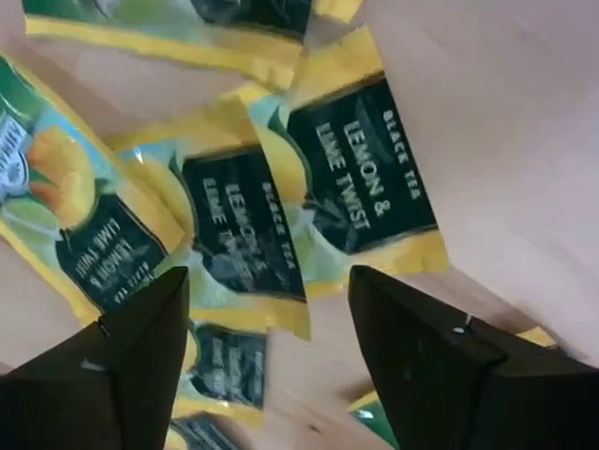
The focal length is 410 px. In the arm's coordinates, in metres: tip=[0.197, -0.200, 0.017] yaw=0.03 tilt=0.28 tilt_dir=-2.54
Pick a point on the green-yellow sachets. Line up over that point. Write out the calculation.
Green-yellow sachets: at (241, 227)
Where the gripper would land: (289, 252)
Error right in the picture ≈ -0.016 m
Error up in the picture ≈ 0.005 m
Picture right, in the arm's axes = (cos(yaw), sin(yaw)) = (cos(0.03), sin(0.03)) = (1.000, 0.030)
Picture up, in the arm's axes = (-sin(yaw), cos(yaw)) = (-0.030, 1.000)
Move = error right × picture right + error up × picture up = -0.016 × (1.000, 0.030) + 0.005 × (-0.030, 1.000) = (-0.016, 0.005) m
Goal = tip + move = (0.197, -0.200) + (-0.016, 0.005) = (0.181, -0.195) m
Length of the move = √((-0.016)² + 0.005²) = 0.017 m
Lined up to begin with (within 0.02 m)? 0.017 < 0.02, so yes
